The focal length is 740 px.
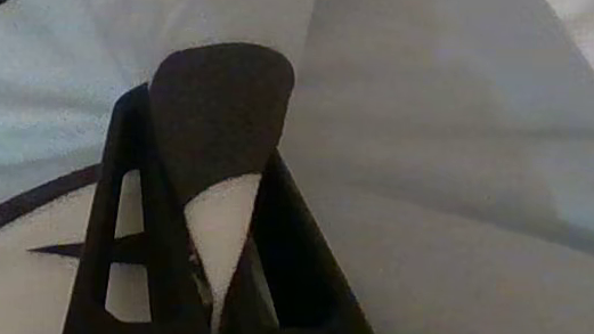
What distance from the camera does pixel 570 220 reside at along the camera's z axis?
0.318 meters

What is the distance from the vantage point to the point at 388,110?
33.1cm

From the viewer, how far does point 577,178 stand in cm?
32.8

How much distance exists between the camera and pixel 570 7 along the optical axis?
0.375 m

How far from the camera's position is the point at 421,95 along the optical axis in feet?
1.110

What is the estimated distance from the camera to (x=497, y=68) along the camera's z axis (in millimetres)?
350

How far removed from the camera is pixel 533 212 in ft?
1.039

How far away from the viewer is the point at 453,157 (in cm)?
32.5

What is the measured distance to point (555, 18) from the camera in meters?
0.372
